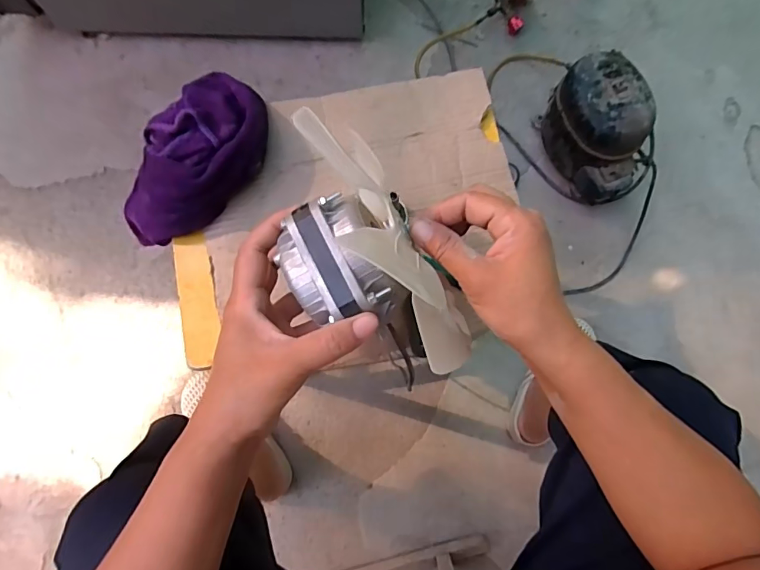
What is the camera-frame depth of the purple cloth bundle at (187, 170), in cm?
42.2
